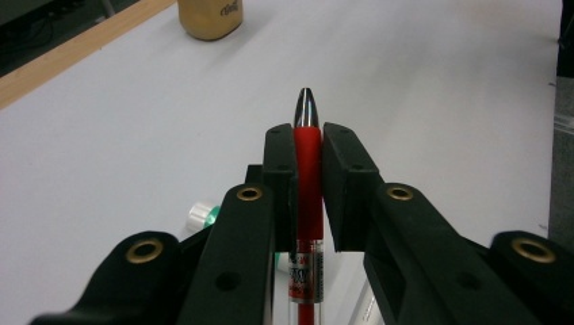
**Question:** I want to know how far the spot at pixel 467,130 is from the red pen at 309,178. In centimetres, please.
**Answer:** Approx. 23.8 cm.

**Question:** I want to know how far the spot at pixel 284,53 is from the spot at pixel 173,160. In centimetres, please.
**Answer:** Approx. 18.7 cm.

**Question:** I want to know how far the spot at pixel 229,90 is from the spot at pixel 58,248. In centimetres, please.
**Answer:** Approx. 20.5 cm.

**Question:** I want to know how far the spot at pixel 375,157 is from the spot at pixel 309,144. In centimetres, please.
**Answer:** Approx. 17.7 cm.

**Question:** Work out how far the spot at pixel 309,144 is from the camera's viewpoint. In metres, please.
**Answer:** Approx. 0.095 m.

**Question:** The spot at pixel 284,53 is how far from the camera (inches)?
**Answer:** Approx. 14.0 in.

